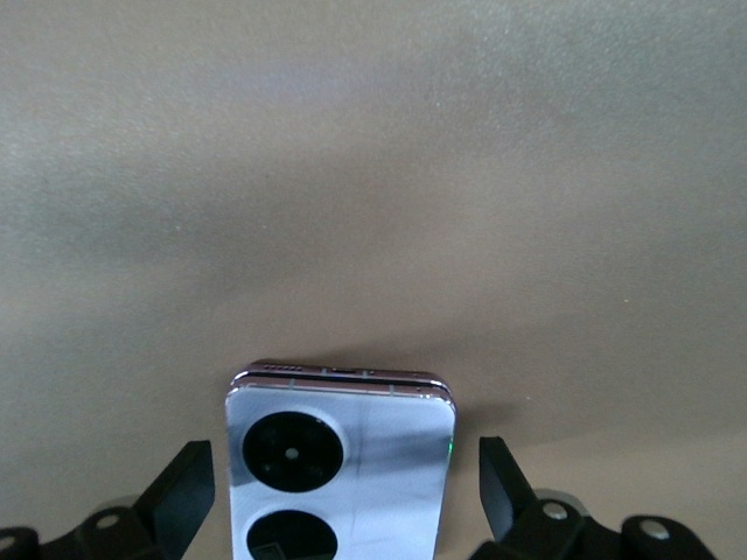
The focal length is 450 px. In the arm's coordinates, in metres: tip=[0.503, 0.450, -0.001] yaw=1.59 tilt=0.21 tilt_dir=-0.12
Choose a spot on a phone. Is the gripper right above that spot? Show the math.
Phone: pixel (341, 467)
Spot straight below the gripper: (346, 446)
Error right in the image ≈ -0.001 m
Error up in the image ≈ 0.005 m, after correcting for the viewing angle (in raw pixels, the point is below the landing spot)
Image right, in the arm's axes = (cos(yaw), sin(yaw)) = (cos(1.59), sin(1.59)) = (-0.019, 1.000)
Image up, in the arm's axes = (-sin(yaw), cos(yaw)) = (-1.000, -0.019)
Move = error right · image right + error up · image up = -0.001 · (-0.019, 1.000) + 0.005 · (-1.000, -0.019) = (-0.005, -0.001) m
New position = tip + move = (0.503, 0.450) + (-0.005, -0.001) = (0.498, 0.449) m
Length of the move = √((-0.005)² + (-0.001)²) = 0.005 m
Lined up (within 0.02 m)? 0.005 < 0.02, so yes
